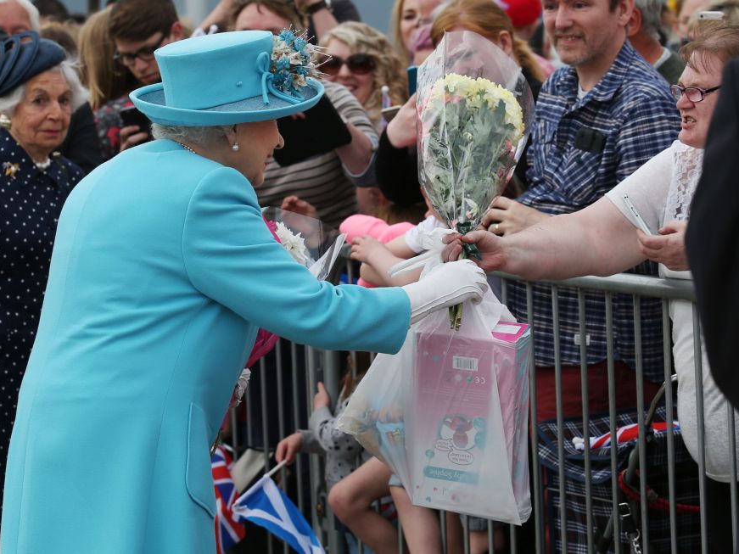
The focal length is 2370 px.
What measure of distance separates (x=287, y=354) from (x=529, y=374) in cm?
313

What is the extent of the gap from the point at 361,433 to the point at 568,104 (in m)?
1.80

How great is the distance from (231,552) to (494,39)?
276cm

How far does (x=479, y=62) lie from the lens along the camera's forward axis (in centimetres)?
676

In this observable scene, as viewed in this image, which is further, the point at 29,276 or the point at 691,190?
the point at 29,276

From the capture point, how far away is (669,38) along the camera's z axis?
1168cm

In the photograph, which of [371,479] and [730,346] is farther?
[371,479]

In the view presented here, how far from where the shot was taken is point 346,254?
9032 millimetres

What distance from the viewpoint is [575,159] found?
26.0 ft

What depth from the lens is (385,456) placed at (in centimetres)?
699

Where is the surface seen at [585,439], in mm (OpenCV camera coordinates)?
(653, 492, 7146)

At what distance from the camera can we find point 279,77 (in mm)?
6118

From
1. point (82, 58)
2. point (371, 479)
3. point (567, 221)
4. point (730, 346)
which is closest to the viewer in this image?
point (730, 346)

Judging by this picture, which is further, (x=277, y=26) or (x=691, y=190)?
(x=277, y=26)

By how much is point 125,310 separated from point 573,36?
2977 mm

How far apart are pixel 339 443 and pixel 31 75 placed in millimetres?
1988

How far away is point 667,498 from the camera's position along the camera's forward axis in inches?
278

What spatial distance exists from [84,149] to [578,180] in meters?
3.75

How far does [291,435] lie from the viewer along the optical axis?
938cm

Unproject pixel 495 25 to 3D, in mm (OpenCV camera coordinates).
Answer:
(493, -980, 9240)

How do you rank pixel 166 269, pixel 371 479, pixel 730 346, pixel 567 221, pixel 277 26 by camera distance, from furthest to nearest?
pixel 277 26 → pixel 371 479 → pixel 567 221 → pixel 166 269 → pixel 730 346

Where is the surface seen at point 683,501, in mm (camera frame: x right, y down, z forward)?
(936, 671, 7059)

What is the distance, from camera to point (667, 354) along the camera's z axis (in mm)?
6427
